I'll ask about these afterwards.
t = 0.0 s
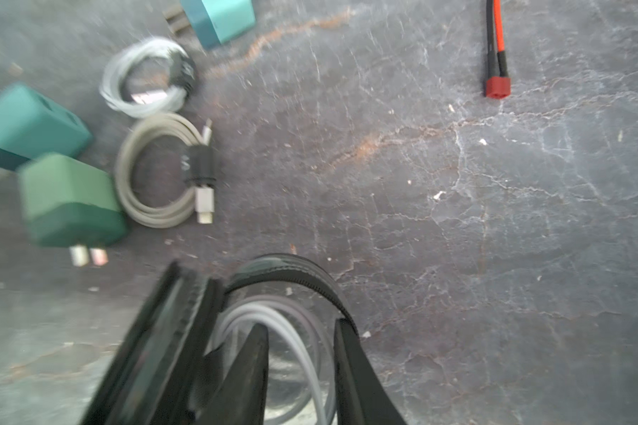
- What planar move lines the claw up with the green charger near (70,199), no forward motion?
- 5.0 in left / 1.3 in up
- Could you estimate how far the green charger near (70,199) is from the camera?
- about 5.1 in
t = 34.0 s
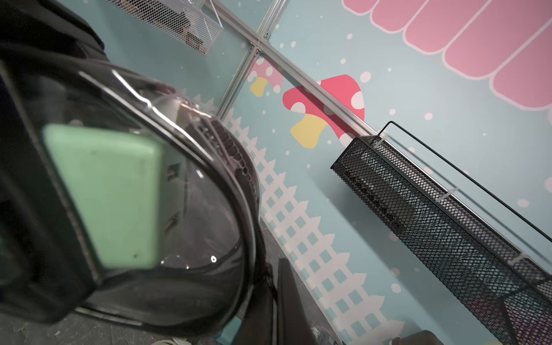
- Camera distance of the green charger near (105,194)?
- about 2.2 in
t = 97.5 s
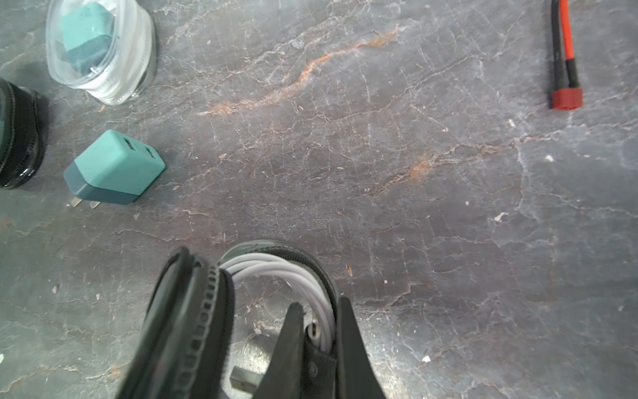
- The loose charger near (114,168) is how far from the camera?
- about 6.2 in
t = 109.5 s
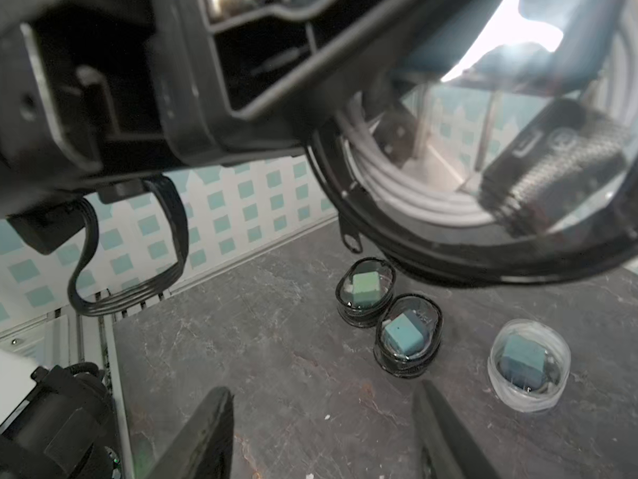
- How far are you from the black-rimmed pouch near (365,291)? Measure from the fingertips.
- about 17.0 in
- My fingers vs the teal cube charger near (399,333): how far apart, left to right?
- 4.2 in right
